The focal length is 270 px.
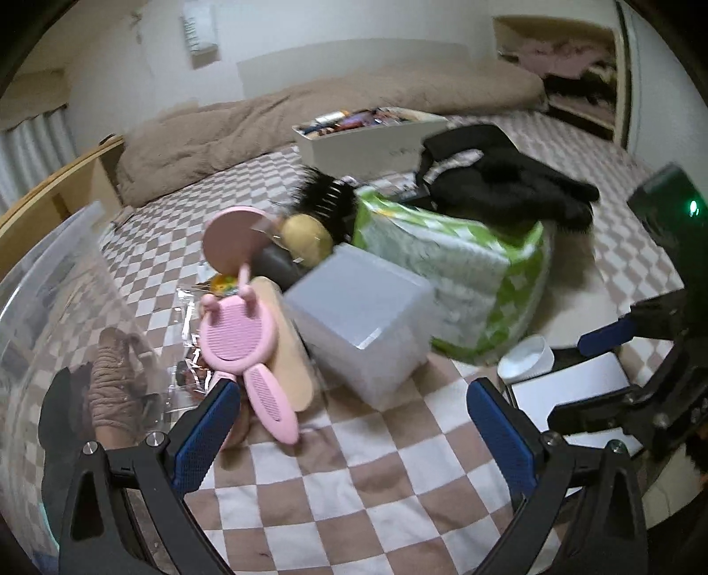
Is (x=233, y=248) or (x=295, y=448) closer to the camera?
(x=295, y=448)

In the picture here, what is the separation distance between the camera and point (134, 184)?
0.67 m

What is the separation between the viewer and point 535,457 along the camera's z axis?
0.06 metres

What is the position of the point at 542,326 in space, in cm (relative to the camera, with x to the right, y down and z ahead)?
(17.2, 2.0, 20.1)

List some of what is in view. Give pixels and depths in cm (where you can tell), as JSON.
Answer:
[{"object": "frosted white box", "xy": [363, 323], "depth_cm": 16.5}, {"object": "checkered bedspread", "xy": [354, 482], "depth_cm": 17.2}, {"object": "green-patterned tissue pack", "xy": [460, 274], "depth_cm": 19.8}, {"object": "clear plastic container", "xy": [49, 310]}, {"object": "pink rabbit-shaped brush", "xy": [244, 336], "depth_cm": 22.0}]

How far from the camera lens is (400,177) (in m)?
0.52

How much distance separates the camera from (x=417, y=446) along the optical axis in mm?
185

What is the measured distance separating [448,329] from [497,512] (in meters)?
0.16

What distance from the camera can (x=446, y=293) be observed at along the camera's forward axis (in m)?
0.21

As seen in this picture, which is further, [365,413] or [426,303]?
[365,413]

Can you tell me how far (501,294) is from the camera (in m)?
0.19

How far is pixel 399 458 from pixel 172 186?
38.82 inches

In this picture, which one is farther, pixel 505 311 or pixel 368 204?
pixel 368 204

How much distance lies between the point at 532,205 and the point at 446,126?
447 millimetres

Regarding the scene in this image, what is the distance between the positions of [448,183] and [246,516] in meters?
0.37

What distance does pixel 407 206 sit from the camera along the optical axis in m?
0.25

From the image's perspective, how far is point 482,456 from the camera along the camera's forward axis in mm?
166

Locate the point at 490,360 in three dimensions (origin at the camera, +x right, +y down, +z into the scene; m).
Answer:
(0.127, 0.051, 0.221)
